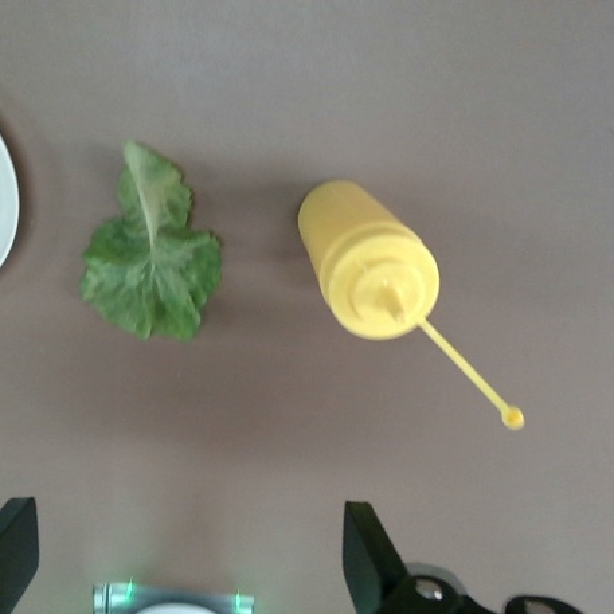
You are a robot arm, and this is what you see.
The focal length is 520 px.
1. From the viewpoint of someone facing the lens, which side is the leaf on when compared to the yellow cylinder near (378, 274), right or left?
right
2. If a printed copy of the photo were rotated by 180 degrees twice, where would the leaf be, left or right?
left
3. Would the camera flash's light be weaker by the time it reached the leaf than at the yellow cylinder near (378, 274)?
yes
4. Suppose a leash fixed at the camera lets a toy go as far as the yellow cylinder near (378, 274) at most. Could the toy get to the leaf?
no
